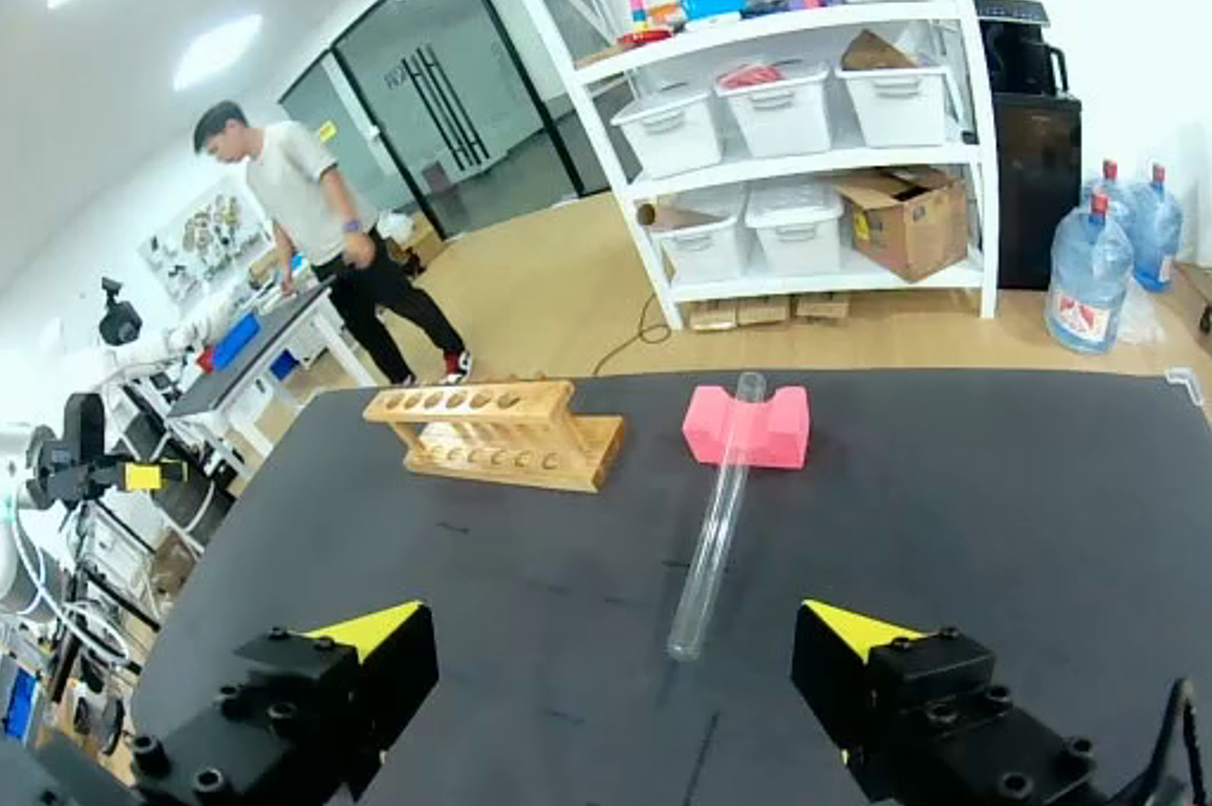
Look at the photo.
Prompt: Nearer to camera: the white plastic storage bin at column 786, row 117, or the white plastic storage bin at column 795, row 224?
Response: the white plastic storage bin at column 786, row 117

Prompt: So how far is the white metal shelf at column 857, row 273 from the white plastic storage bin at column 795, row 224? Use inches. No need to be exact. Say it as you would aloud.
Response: ten inches

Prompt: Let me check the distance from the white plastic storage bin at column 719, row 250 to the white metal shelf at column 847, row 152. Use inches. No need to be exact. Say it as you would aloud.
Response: twenty-two inches

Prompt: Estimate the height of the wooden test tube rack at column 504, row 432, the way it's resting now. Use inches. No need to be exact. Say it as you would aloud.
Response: three inches

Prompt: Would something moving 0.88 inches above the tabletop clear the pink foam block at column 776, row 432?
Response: nope

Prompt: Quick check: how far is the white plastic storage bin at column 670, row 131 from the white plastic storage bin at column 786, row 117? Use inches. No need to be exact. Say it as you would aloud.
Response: thirteen inches

